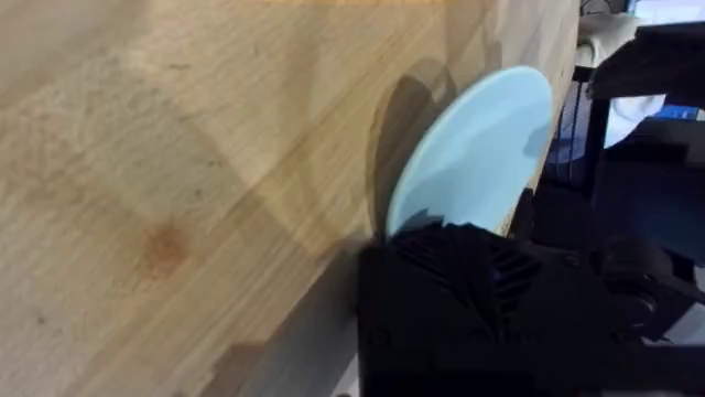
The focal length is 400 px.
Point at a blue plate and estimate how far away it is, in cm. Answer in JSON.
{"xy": [474, 161], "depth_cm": 18.8}
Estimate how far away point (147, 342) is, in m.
0.091
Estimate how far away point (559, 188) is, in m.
1.301
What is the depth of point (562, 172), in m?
1.306
